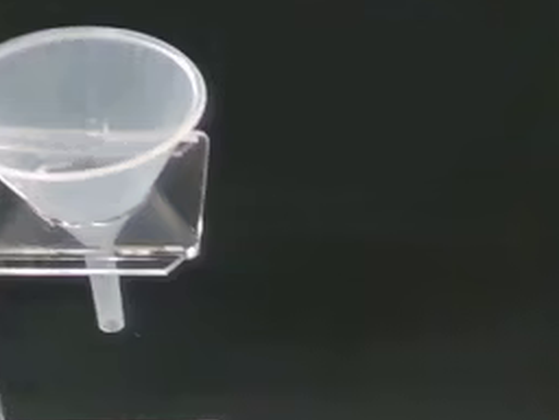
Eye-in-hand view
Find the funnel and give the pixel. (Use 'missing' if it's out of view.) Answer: (75, 127)
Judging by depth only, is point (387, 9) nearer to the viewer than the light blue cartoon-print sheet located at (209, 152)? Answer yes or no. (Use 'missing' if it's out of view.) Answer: missing
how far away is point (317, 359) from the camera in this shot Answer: 688mm
